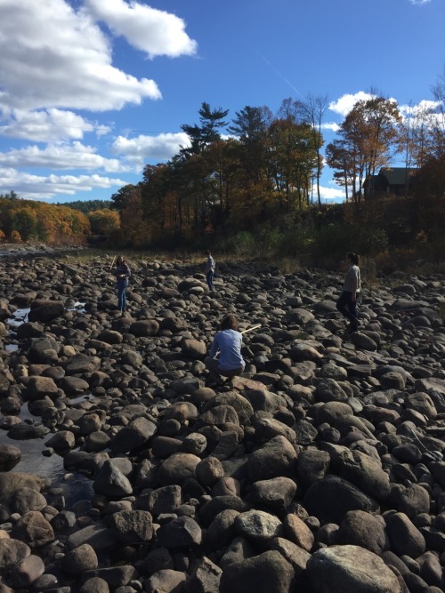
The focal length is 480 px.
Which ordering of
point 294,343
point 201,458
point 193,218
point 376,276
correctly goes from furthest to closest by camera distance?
1. point 193,218
2. point 376,276
3. point 294,343
4. point 201,458

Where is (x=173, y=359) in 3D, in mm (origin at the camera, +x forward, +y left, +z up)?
(8898, 907, -1182)

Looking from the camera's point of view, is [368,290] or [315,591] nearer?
[315,591]

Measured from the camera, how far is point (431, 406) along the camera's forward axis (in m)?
6.27

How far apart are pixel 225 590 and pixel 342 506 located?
1.33 meters

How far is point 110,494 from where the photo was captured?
15.3 ft

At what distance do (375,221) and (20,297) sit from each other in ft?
73.7

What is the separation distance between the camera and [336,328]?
1098cm

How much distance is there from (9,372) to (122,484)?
4150mm

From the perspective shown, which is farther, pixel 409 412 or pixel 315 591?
pixel 409 412

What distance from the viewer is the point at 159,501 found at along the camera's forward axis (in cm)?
437

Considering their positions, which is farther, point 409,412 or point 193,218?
point 193,218

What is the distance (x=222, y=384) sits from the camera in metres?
7.22

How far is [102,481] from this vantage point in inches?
185

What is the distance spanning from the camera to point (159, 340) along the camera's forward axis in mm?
10234

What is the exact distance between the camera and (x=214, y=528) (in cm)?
384

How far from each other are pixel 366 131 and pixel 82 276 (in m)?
32.2

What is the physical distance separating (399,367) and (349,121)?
1621 inches

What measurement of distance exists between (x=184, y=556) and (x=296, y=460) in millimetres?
1448

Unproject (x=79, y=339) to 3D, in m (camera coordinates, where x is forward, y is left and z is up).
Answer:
(10.09, 3.03, -0.91)

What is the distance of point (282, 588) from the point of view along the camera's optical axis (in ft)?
10.1

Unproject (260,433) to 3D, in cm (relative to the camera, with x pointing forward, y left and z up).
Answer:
(522, -41, -150)

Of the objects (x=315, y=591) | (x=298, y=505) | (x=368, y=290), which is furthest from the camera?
(x=368, y=290)
